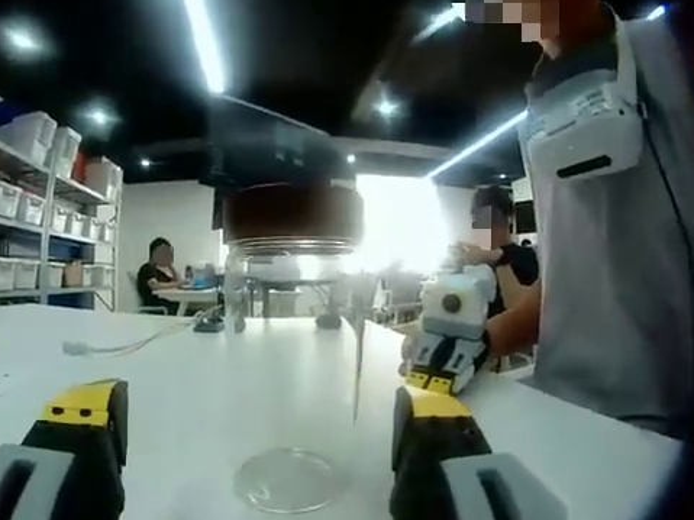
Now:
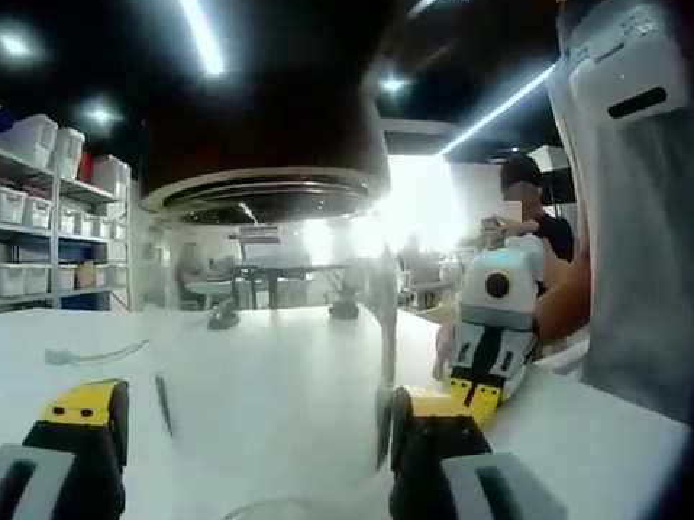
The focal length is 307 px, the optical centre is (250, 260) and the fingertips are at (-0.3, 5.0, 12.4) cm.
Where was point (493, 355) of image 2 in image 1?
[447, 357]
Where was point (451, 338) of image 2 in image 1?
[414, 343]
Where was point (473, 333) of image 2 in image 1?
[432, 340]
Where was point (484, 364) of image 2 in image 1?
[439, 363]
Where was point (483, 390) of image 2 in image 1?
[436, 381]
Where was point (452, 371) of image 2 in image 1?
[413, 367]
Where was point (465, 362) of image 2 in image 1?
[424, 361]
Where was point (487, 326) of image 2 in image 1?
[444, 335]
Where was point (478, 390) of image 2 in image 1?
[433, 381]
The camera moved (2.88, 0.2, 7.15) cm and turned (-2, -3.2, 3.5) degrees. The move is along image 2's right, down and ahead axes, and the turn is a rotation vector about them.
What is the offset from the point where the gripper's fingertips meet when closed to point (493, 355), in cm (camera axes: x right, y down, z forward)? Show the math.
Same point in image 1: (447, 357)
Lens distortion: too large to triangulate
Depth by eye ~ 18.7 cm
Right of the camera ~ 20.3 cm
Down from the camera ~ 8.0 cm
From the fingertips = (right, down, depth) - fingertips = (20.3, 8.0, 18.7) - (-0.3, 5.0, 12.4) = (20.6, 3.0, 6.3) cm
Would closing now pinch that exact spot? no
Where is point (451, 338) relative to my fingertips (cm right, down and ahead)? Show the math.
Same point in image 1: (414, 343)
Lens distortion: too large to triangulate
Depth by eye ~ 22.7 cm
Right of the camera ~ 18.1 cm
Down from the camera ~ 7.0 cm
From the fingertips = (right, down, depth) - fingertips = (18.1, 7.0, 22.7) - (-0.3, 5.0, 12.4) = (18.4, 2.0, 10.3) cm
Would closing now pinch that exact spot? no
